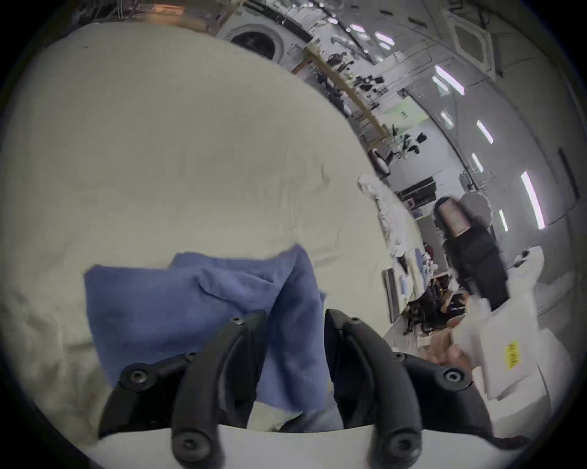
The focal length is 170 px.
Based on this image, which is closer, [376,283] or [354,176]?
[376,283]

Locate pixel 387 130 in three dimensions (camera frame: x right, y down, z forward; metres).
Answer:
(2.571, -2.876, 3.765)

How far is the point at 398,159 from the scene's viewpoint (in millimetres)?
3895

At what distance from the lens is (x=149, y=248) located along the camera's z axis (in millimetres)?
127

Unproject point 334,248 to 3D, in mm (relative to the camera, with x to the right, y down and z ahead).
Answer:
(77, 26, 328)

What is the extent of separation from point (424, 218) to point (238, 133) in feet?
11.889

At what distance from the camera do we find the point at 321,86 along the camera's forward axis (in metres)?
4.590

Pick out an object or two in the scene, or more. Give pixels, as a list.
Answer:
- shirt (191, 304)

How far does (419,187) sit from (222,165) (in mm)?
5727

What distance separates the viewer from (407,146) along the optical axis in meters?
2.885

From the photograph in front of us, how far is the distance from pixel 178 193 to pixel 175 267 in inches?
3.29

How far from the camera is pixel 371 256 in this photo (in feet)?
1.433

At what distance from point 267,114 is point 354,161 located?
1.426 ft

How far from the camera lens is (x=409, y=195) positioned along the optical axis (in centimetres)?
462.5

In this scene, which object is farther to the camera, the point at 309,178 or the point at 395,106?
the point at 395,106

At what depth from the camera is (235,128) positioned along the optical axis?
0.250 meters

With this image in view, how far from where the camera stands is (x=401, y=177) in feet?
13.238

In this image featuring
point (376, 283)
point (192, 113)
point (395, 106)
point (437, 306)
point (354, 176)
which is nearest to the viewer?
point (192, 113)
